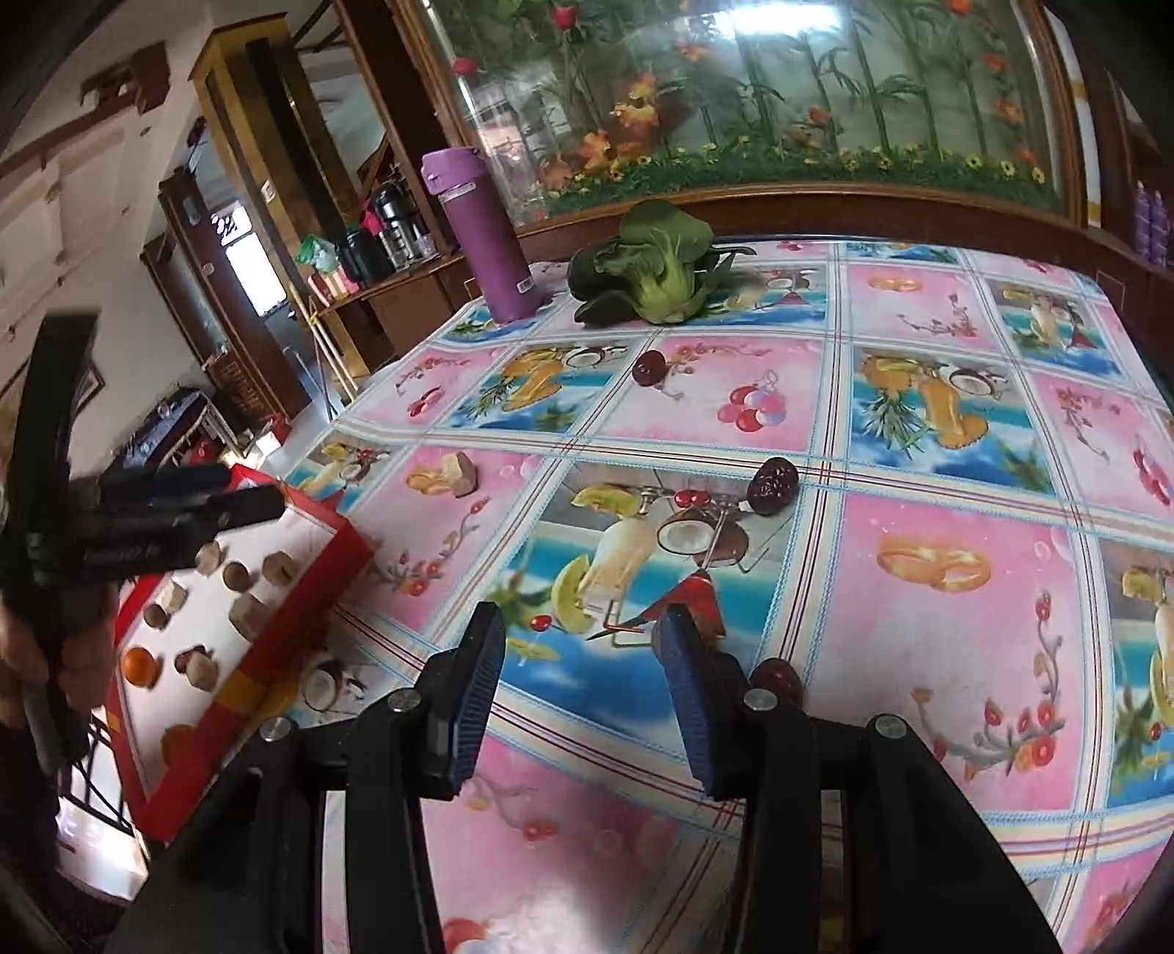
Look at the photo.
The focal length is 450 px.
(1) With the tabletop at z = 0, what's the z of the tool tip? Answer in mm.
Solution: 42 mm
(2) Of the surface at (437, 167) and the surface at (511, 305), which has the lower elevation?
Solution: the surface at (511, 305)
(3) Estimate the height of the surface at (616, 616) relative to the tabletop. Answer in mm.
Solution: 0 mm
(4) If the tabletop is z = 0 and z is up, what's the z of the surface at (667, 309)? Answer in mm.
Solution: 17 mm
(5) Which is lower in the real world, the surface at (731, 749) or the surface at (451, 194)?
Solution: the surface at (731, 749)
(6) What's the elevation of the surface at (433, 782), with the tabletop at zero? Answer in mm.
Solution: 84 mm
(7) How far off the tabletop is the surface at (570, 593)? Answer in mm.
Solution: 0 mm
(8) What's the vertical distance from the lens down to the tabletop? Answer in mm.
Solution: 153 mm
